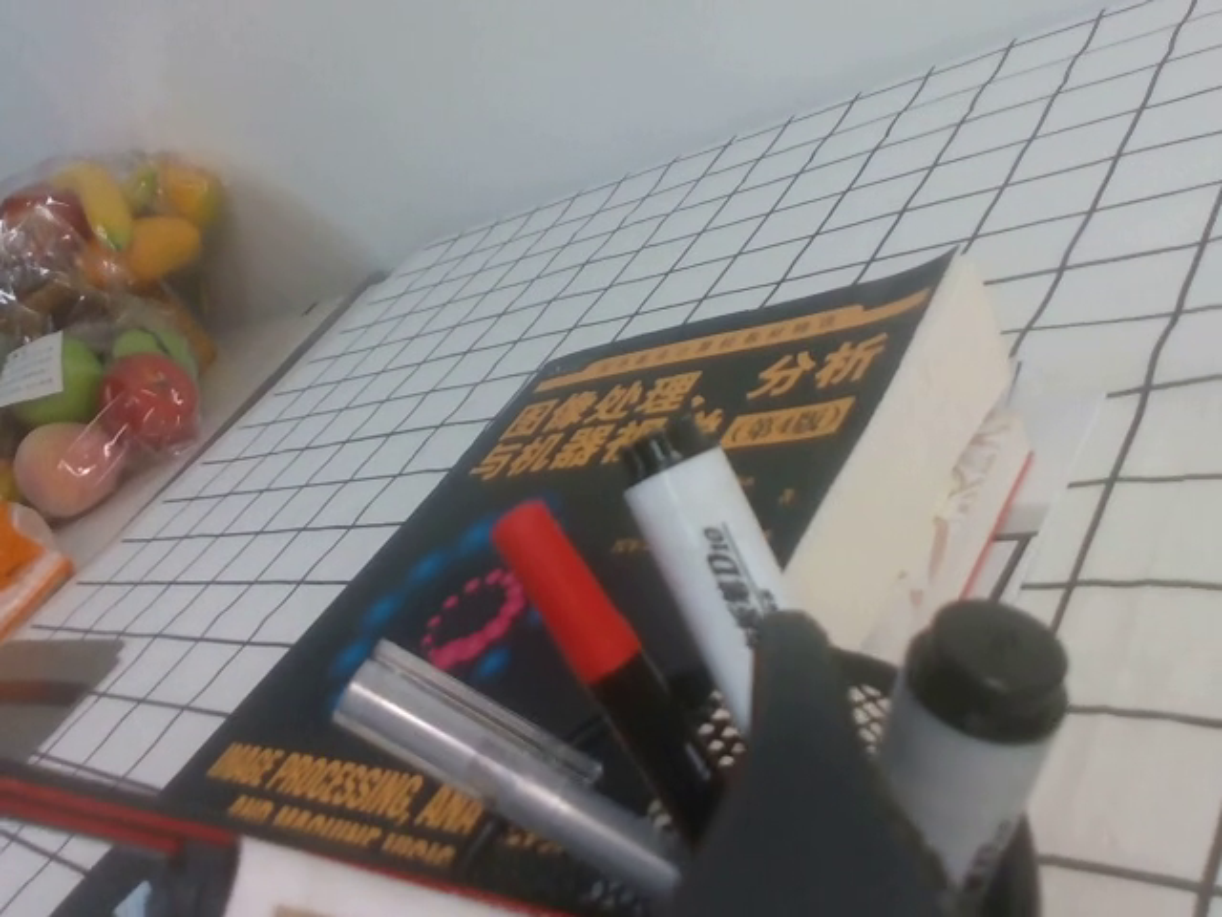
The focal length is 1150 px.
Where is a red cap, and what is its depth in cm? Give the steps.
Pixel: (592, 631)
Endpoints: (511, 513), (615, 669)
Apparent span = sqrt((615 - 511)**2 + (669 - 513)**2) = 187 px
Physical span ~ 2.6 cm
Depth = focal length * physical span / apparent span = 1150 * 2.6 / 187 = 16.0 cm
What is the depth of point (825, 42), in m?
0.694
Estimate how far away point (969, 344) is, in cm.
32.7
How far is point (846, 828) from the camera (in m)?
0.074
